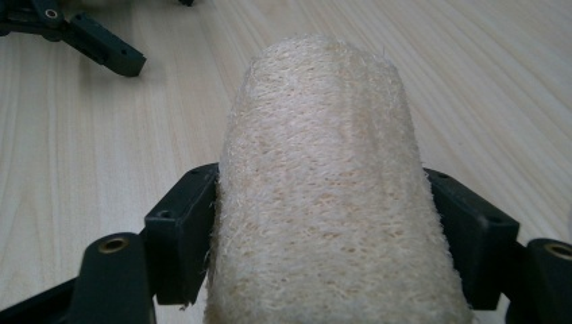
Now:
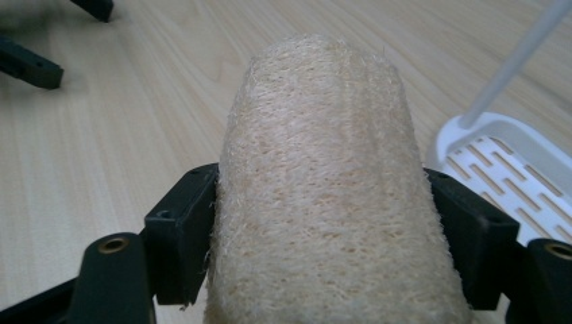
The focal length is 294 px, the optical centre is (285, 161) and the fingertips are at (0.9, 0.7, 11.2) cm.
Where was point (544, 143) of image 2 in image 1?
out of view
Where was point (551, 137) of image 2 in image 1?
out of view
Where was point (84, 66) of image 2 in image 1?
[164, 54]
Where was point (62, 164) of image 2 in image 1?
[136, 164]
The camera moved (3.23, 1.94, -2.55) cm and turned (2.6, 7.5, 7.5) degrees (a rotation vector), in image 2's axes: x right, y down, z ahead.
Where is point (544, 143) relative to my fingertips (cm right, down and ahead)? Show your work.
Same point in image 1: out of view, so can't triangulate
Depth by eye ≈ 16.4 cm
Right of the camera ≈ 14.6 cm
Down from the camera ≈ -1.0 cm
Offset = (right, down, depth) - fingertips = (14.6, -1.0, 16.4) - (0.9, 0.7, 11.2) = (13.7, -1.7, 5.2) cm
If I closed now, would that point be between the fingertips? no
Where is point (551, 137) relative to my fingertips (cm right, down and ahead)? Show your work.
Same point in image 1: out of view, so can't triangulate
Depth by eye ≈ 18.1 cm
Right of the camera = (x - centre x) · depth / focal length = (551 - 285) · 18.1 / 294 = 16.4 cm
Down from the camera = (y - centre y) · depth / focal length = (137 - 161) · 18.1 / 294 = -1.5 cm
Offset = (right, down, depth) - fingertips = (16.4, -1.5, 18.1) - (0.9, 0.7, 11.2) = (15.5, -2.2, 6.9) cm
If I closed now, would that point be between the fingertips? no
